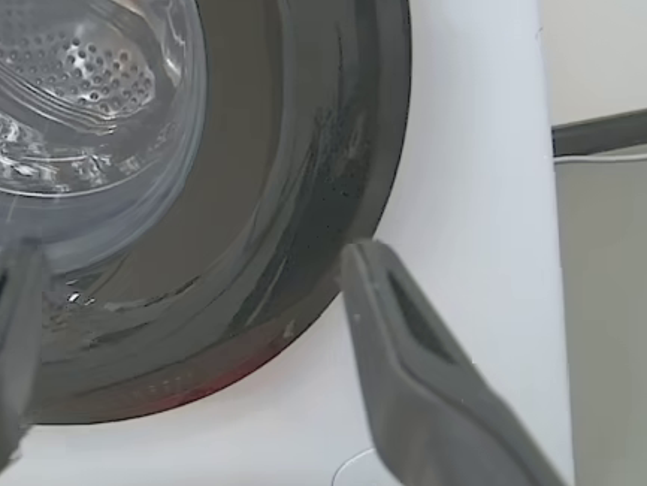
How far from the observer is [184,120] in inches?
14.08

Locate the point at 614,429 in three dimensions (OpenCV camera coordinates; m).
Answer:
(0.218, 0.139, 0.636)

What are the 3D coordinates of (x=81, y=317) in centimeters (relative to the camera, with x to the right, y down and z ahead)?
(-13.6, 4.4, 41.1)

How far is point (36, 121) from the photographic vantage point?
41.5 centimetres

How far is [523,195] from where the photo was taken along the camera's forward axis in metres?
0.391

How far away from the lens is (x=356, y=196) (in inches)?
14.05

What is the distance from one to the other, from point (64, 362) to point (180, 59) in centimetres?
19.5

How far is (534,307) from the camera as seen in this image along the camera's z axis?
0.434 metres

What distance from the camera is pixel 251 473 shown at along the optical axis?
1.744ft

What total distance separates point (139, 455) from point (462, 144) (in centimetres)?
31.9

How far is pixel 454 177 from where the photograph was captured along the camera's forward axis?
1.258ft

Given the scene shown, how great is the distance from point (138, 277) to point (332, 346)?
127 mm

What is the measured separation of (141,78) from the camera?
1.277ft

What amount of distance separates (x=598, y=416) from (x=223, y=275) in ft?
1.278

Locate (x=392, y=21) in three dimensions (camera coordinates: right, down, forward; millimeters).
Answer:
(29, -92, 309)

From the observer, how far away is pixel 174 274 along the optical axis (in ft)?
1.269
